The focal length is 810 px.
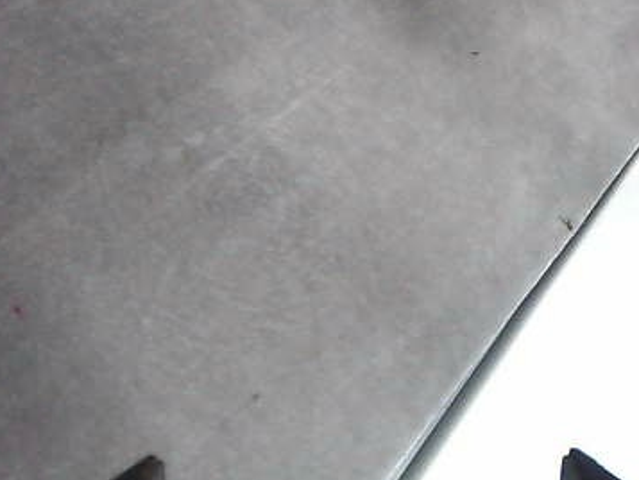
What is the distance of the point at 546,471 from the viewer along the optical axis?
0.36 metres

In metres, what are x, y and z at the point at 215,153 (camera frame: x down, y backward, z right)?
(-0.037, -0.353, -0.044)

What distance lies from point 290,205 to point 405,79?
0.346ft

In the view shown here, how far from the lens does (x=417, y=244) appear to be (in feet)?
1.25

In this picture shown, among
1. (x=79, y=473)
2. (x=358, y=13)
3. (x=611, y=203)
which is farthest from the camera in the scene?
(x=611, y=203)

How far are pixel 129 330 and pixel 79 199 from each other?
0.178 feet

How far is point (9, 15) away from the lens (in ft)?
1.10

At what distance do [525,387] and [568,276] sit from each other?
0.233ft

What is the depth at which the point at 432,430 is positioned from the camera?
0.35 m

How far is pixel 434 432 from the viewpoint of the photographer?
35.2 centimetres

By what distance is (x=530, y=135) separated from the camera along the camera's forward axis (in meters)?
0.44

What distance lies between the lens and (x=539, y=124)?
0.45m

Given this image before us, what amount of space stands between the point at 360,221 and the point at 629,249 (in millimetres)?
169

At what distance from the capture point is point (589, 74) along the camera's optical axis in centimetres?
48.7

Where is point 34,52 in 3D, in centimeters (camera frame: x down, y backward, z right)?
(-7.3, -33.3, -11.2)

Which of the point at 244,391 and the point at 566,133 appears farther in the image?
the point at 566,133

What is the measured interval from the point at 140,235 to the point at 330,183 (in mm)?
93

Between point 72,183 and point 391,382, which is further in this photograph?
point 391,382

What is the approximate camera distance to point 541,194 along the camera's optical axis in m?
0.43

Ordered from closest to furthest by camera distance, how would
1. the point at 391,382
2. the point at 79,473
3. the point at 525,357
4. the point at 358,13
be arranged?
the point at 79,473 → the point at 391,382 → the point at 525,357 → the point at 358,13

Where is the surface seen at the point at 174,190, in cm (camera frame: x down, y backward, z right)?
(-2.0, -33.7, -5.9)

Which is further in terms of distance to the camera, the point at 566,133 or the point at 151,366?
the point at 566,133

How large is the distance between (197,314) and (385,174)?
12.1cm
